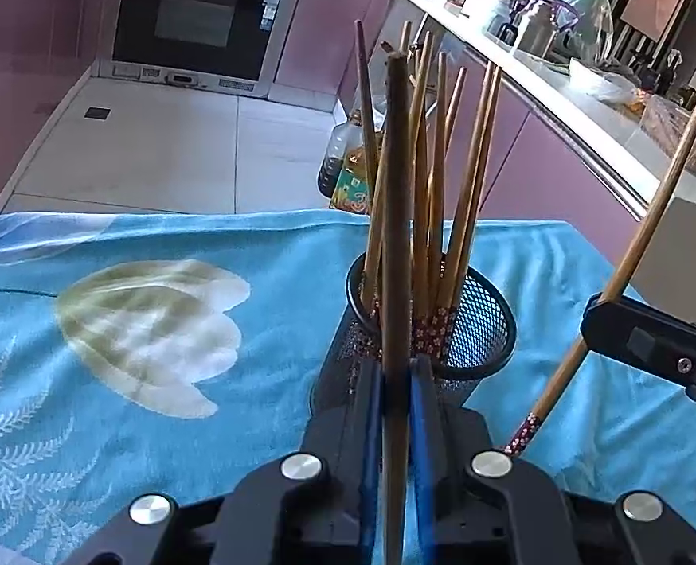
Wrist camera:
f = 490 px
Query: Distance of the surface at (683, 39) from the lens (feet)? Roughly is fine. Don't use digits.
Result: Ten feet
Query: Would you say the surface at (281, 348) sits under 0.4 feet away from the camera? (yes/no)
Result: No
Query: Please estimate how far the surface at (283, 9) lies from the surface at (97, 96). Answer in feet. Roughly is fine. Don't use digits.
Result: Three feet
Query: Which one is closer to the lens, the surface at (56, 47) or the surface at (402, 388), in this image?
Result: The surface at (402, 388)
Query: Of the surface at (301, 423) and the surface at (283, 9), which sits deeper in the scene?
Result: The surface at (283, 9)
